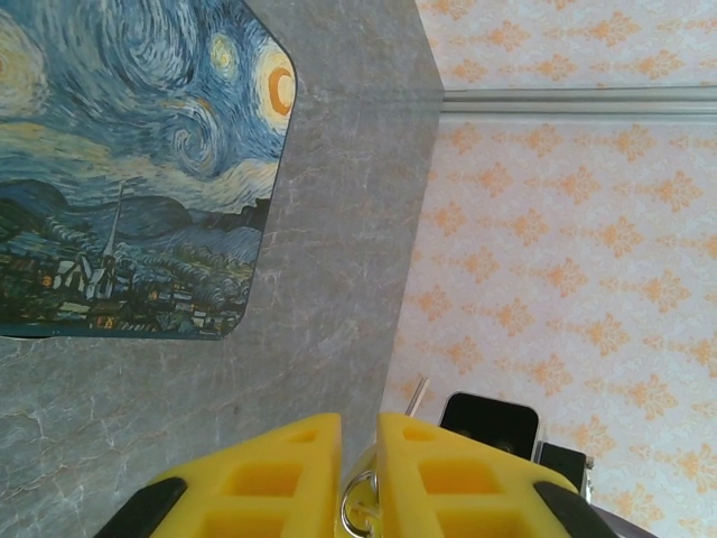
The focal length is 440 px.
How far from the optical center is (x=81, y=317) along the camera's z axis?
0.125 metres

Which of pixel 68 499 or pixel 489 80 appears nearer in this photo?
pixel 68 499

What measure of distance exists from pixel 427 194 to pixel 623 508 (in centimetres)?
52.4

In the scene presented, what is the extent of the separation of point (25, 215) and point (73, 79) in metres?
0.037

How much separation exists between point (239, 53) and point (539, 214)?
1.983ft

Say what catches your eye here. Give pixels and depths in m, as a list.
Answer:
- padlock (359,508): 0.102 m

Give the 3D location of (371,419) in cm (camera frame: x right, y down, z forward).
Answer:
(2.6, 20.9, 61.4)

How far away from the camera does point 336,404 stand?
1.617 ft

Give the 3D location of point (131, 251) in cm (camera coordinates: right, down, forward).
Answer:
(-6.9, -0.6, 13.7)

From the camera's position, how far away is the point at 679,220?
60.0cm

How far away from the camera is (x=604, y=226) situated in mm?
635

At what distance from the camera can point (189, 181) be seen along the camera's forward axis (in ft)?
0.506

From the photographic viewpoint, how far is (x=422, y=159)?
2.128ft

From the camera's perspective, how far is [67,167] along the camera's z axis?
0.115 meters

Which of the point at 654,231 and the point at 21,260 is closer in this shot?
the point at 21,260

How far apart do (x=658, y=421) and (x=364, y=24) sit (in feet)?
1.968

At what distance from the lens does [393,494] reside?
62 millimetres

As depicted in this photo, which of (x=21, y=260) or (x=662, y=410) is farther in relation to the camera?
(x=662, y=410)
